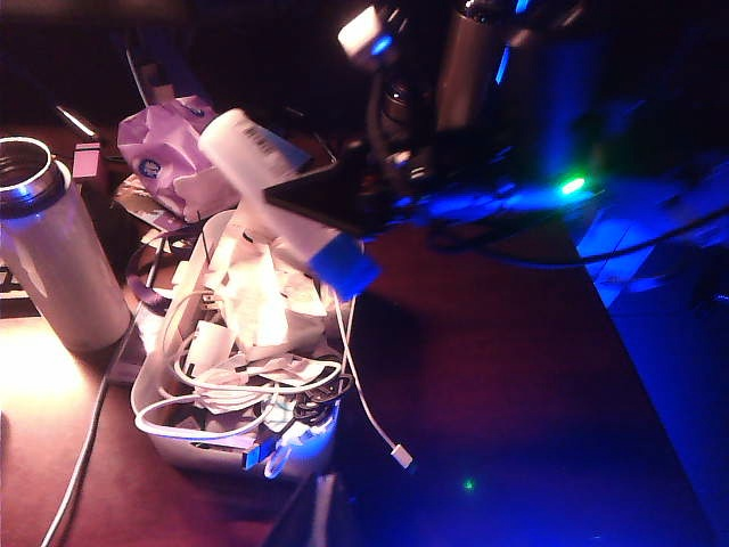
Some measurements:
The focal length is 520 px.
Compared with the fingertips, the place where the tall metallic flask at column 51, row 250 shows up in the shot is higher.
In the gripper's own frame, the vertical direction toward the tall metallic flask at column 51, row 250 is down.
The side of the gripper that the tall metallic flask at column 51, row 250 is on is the left.
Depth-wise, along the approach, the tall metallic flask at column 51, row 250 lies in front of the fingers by 275 mm.
